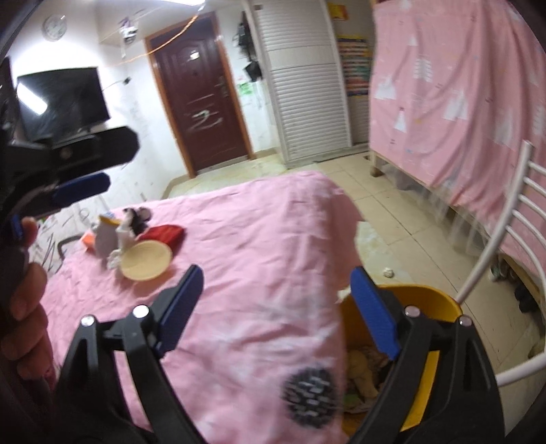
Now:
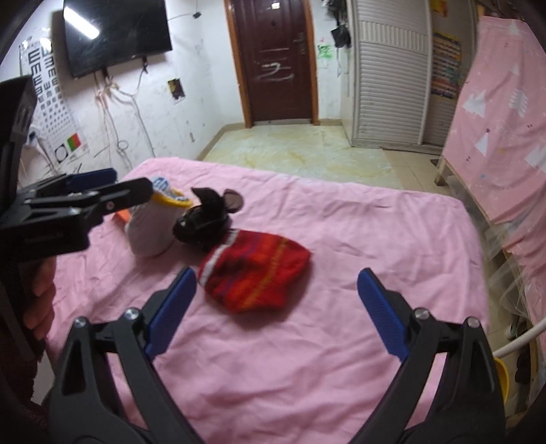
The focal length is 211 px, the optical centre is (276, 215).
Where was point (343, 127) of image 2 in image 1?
[277, 154]
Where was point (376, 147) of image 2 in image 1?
[310, 162]
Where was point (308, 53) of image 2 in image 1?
[230, 94]
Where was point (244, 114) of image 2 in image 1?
[186, 166]
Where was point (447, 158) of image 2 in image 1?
[374, 149]
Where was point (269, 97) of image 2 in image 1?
[205, 144]
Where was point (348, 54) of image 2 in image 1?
[264, 86]
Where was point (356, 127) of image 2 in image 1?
[286, 150]
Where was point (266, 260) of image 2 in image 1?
[159, 235]
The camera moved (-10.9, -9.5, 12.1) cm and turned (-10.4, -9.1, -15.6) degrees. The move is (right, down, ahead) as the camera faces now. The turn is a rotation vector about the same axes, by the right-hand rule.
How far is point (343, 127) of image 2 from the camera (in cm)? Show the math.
In image 1: (277, 154)
Lens distortion: too large to triangulate
Depth by eye ≈ 213.6 cm
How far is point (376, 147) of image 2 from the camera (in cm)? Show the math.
In image 1: (310, 162)
Lens distortion: too large to triangulate
Depth by eye ≈ 180.1 cm
